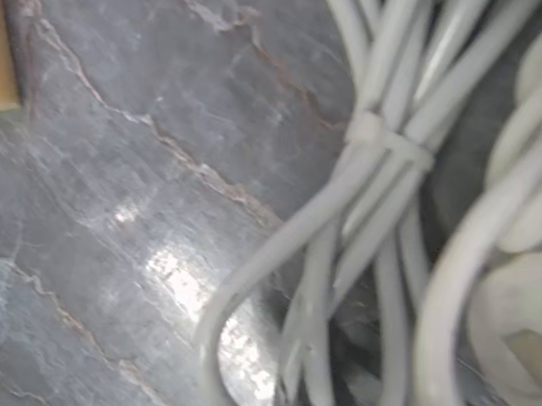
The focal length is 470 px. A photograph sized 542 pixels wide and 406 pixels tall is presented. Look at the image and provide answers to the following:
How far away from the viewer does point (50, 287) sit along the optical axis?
0.519 ft

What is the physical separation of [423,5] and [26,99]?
12.2cm

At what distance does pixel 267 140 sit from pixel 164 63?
1.51 inches

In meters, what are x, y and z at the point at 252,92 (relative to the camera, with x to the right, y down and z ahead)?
(-0.005, -0.030, 0.145)

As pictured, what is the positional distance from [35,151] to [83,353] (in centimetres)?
6.5

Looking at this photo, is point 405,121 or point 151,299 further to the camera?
point 151,299

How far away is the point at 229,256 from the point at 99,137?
0.05 meters

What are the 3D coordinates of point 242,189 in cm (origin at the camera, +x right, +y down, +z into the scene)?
(-0.9, -0.3, 14.6)

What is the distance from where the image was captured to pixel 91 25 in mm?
151

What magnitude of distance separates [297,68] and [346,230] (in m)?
0.05

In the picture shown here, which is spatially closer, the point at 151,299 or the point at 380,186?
the point at 380,186

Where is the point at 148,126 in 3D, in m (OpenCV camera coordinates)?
(-0.038, -0.021, 0.150)

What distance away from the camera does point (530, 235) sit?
9.0 centimetres

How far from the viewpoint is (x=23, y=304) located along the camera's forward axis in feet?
0.53

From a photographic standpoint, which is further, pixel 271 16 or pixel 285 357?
pixel 271 16

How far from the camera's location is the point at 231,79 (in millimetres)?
145

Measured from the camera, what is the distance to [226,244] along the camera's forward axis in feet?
0.49

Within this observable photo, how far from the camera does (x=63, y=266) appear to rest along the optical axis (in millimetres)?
157

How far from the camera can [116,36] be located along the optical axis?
0.493 feet

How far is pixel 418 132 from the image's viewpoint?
11.7cm

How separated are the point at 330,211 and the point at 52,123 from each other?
98 mm
